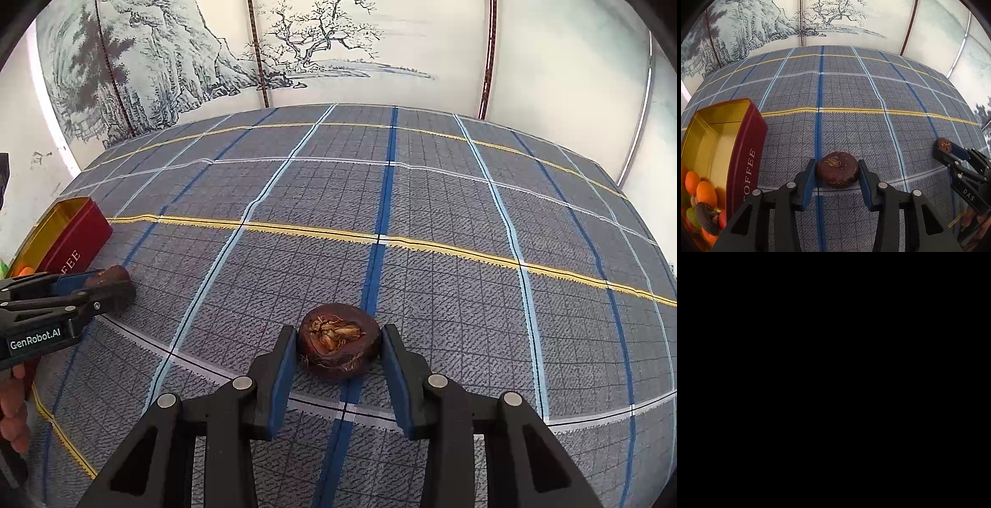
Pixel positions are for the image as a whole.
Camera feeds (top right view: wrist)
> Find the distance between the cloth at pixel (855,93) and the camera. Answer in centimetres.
It's 19.7 cm away.
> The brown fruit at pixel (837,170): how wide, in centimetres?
It's about 3.8 cm across.
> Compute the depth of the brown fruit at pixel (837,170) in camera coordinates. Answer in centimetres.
The camera is 9.8 cm from the brown fruit at pixel (837,170).
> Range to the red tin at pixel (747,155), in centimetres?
Somewhere near 9.4 cm.
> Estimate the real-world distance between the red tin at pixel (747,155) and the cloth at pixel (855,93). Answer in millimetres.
Close to 184 mm.
